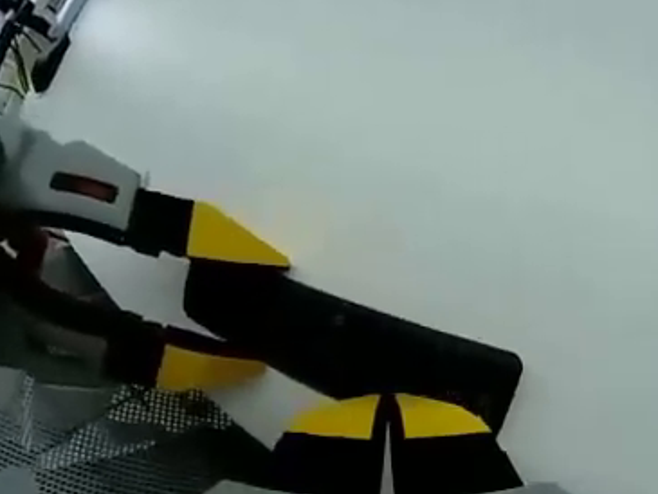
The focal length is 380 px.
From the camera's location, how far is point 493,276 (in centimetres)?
13.1

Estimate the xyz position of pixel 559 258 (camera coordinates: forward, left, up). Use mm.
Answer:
(120, -83, -5)

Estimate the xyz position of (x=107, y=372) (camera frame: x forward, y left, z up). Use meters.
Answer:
(0.129, 0.091, -0.051)

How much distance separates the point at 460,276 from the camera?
0.137 meters

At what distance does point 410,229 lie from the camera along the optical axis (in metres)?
0.149

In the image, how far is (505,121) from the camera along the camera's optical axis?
0.136 m

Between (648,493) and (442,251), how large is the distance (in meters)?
0.137

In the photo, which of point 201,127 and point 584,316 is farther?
point 201,127

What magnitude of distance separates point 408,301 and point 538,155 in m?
0.077

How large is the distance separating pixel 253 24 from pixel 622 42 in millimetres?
217

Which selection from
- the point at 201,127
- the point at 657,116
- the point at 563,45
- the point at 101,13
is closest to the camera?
the point at 657,116

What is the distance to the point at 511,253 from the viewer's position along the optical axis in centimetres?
12.9

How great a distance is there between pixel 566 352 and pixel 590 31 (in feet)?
0.462

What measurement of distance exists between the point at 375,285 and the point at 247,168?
93 millimetres

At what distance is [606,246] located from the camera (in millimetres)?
112

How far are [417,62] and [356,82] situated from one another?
0.103 feet

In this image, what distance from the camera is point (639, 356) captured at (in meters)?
0.100

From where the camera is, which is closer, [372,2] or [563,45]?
[563,45]

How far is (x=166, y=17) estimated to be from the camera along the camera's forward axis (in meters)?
0.281

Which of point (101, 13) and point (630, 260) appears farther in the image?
point (101, 13)

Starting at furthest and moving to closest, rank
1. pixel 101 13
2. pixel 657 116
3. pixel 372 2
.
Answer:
pixel 101 13
pixel 372 2
pixel 657 116

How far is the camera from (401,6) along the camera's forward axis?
6.60 inches

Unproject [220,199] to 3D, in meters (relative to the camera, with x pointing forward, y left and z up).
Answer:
(0.199, 0.059, 0.025)
